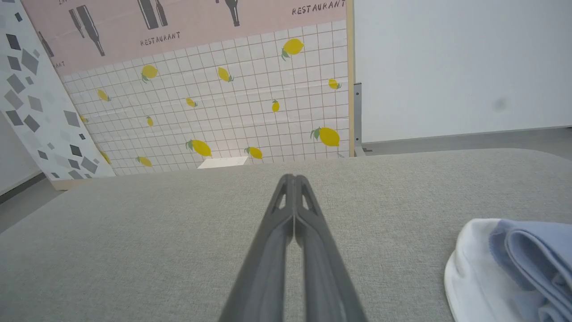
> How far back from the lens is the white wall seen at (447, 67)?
Roughly 32.0 inches.
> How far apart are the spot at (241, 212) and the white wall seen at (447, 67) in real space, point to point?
My estimate is 37.1 inches.
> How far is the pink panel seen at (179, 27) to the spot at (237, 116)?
My estimate is 13.9 inches.
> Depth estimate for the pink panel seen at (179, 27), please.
Roughly 28.8 inches from the viewpoint.
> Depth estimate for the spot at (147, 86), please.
Maybe 33.5 inches.
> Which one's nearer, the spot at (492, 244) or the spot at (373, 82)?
The spot at (492, 244).
